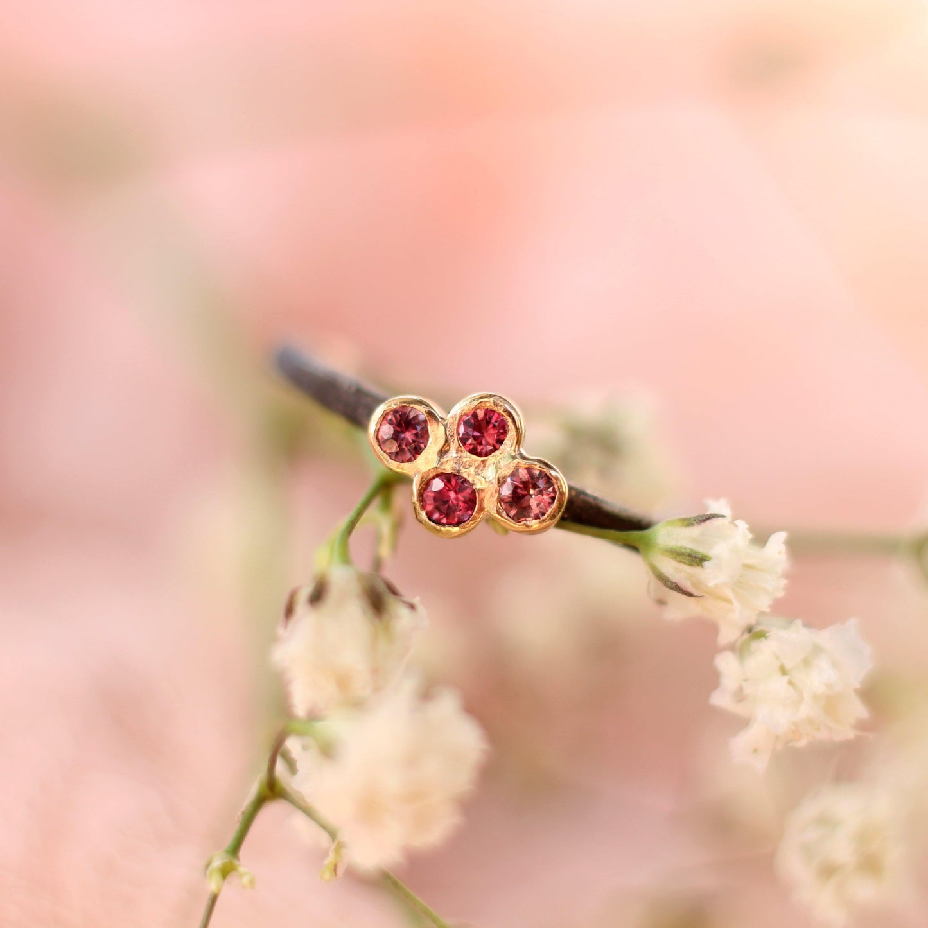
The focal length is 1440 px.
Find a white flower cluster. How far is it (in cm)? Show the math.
Location: (373, 721)
Edge pixels: (329, 571), (412, 846)
Apparent span = √((412 − 329)² + (846 − 571)²) = 287 px
True span ≈ 1.2 cm
Depth = focal length × true span ÷ apparent span = 1440 × 1.2 ÷ 287 = 6.0 cm
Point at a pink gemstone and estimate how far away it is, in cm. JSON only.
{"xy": [527, 494], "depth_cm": 6.0}
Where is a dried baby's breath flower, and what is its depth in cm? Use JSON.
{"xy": [393, 773], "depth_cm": 5.7}
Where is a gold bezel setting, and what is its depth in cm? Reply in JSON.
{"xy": [469, 464], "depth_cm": 6.1}
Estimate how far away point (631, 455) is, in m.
0.08
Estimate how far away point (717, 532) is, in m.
0.06
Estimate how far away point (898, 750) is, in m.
0.07
